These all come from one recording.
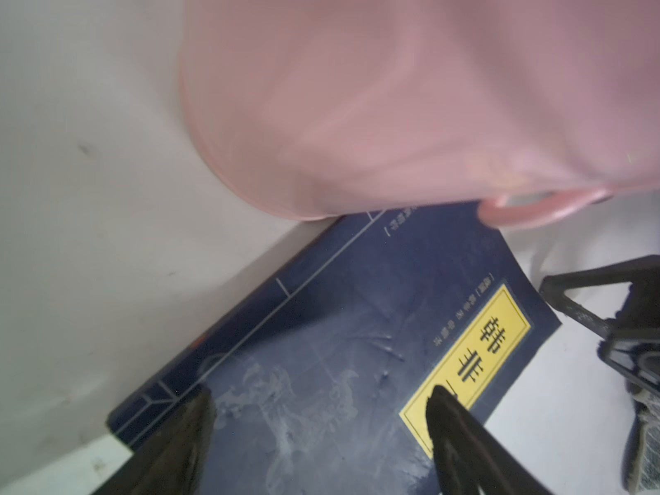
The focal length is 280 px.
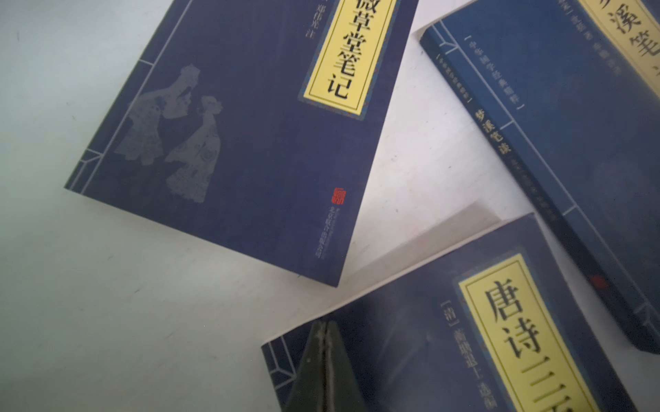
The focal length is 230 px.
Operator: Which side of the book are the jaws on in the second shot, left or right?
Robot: Right.
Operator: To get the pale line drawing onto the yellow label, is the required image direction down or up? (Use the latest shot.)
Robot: Down.
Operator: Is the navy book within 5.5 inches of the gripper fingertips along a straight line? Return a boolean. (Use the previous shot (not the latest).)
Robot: True
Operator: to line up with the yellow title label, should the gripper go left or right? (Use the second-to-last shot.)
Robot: Right.
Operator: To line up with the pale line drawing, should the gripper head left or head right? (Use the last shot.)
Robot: Left.
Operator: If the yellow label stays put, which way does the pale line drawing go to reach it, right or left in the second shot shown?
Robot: Right.
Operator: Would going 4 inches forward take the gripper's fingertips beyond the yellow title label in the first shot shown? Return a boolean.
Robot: True
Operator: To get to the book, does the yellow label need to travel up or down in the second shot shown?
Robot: Up.
